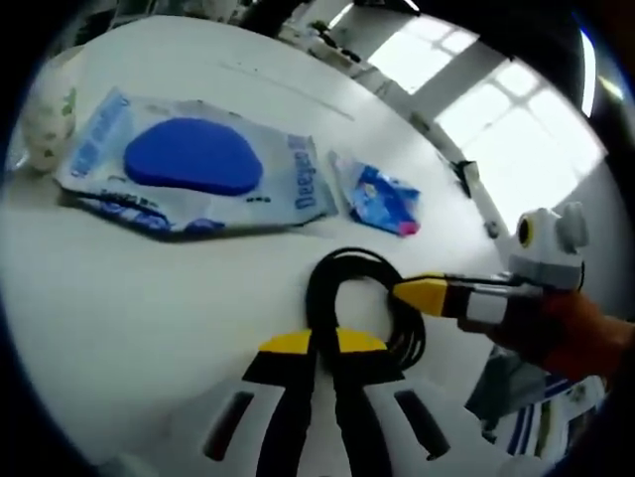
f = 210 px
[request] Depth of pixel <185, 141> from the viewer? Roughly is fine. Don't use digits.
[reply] twelve centimetres
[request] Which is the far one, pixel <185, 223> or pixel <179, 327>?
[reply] pixel <185, 223>
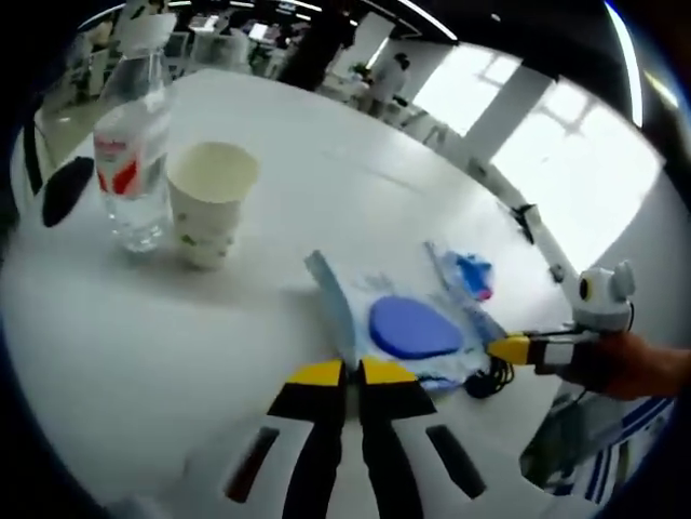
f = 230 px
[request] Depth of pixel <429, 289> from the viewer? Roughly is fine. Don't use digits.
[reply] twenty-nine centimetres
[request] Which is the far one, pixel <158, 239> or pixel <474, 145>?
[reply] pixel <474, 145>
